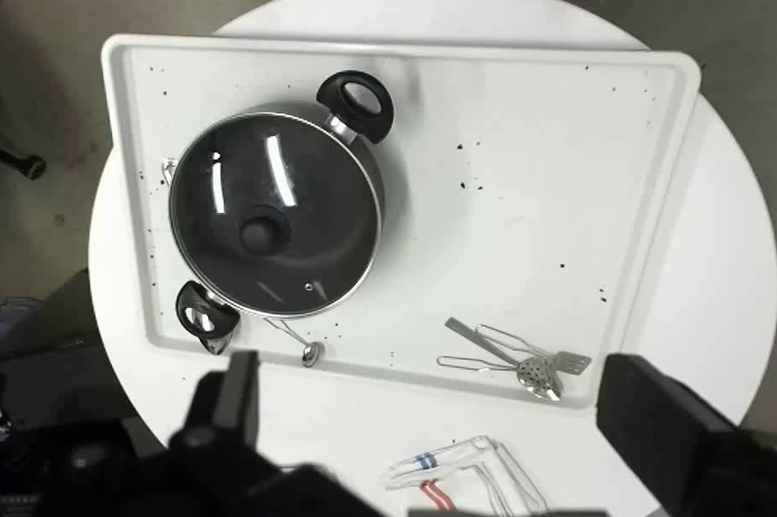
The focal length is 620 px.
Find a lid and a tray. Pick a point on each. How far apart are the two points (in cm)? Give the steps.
Lid: pixel (318, 215), depth ≈ 78.4 cm
Tray: pixel (524, 153), depth ≈ 70.9 cm
Gap in the image plane ≈ 24.2 cm
Depth gap = 78.4 - 70.9 = 7.5 cm
Distance = √(gap in the image plane² + depth gap²) = √(24.2² + 7.5²) = 25.3 cm
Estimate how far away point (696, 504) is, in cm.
9.3
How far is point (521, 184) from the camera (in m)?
0.726
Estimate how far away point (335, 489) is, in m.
0.094
